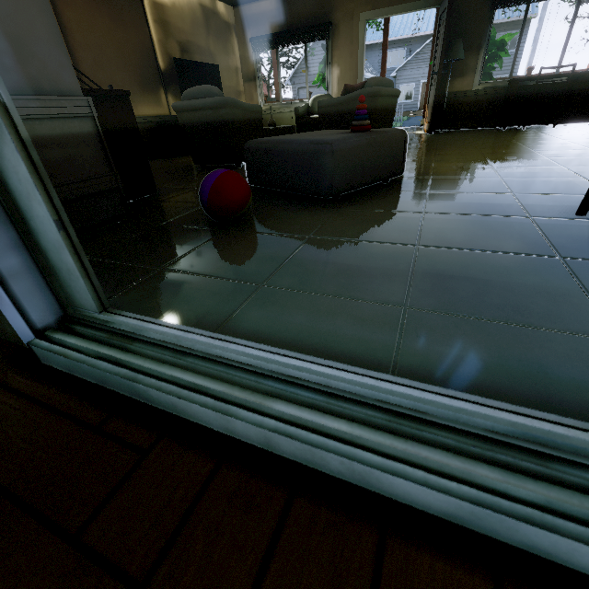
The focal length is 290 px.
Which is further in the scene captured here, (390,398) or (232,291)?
(232,291)

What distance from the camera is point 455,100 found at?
623 centimetres

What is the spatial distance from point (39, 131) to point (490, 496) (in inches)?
88.4

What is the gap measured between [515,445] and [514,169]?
2.83m

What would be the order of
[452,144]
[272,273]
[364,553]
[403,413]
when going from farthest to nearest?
[452,144]
[272,273]
[403,413]
[364,553]

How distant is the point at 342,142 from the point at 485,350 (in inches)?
61.9

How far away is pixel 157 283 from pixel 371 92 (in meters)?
3.91

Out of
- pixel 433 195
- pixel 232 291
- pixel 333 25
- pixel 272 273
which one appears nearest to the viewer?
pixel 232 291

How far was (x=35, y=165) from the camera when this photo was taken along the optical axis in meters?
0.64

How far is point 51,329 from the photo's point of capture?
819mm

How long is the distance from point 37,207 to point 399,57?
3727 centimetres

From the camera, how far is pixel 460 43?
5.50m

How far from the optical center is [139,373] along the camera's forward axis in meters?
0.70

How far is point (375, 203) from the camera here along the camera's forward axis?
6.23 ft

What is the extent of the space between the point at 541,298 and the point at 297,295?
0.74 meters

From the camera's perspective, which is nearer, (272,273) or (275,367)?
(275,367)

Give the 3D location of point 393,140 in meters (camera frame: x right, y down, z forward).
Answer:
(0.72, -1.13, 2.15)

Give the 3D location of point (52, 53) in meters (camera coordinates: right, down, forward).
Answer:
(-1.26, -1.26, 1.54)

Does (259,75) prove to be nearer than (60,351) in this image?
No

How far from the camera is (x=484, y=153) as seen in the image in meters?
3.35

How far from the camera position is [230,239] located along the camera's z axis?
1521mm

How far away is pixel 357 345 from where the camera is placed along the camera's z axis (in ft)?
2.53

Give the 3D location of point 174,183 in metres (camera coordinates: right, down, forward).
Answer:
(-1.26, -1.17, 3.10)
